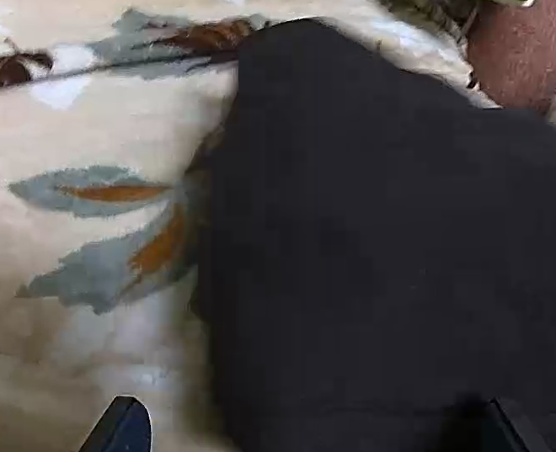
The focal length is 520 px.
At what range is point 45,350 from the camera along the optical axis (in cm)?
17.0

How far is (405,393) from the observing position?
12.9cm

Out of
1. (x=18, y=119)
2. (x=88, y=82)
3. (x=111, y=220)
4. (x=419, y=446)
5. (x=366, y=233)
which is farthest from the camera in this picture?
(x=88, y=82)

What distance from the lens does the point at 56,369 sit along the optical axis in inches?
6.53

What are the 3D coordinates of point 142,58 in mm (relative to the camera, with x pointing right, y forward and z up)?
(-86, 310, 107)

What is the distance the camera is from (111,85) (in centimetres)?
29.2

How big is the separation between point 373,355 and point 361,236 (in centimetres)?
3.7

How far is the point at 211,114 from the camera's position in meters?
0.295

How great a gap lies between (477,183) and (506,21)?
364mm

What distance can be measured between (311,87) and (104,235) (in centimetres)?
10.8

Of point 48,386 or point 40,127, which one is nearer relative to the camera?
point 48,386

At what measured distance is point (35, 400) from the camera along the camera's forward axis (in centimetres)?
15.4

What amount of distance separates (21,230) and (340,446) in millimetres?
163

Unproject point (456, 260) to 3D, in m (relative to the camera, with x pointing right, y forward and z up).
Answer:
(0.053, 0.147, -0.010)

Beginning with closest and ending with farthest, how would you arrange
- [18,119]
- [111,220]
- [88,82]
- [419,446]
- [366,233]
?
1. [419,446]
2. [366,233]
3. [111,220]
4. [18,119]
5. [88,82]

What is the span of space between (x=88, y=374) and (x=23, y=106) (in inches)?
6.76

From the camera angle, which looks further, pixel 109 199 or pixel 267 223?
pixel 109 199

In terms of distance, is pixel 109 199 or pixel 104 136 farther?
pixel 104 136

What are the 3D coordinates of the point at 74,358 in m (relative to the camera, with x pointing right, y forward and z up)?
(-0.073, 0.171, -0.046)

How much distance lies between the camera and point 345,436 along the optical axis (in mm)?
126

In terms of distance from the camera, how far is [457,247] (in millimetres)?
149

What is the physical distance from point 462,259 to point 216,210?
85 millimetres

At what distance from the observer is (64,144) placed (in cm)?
25.0
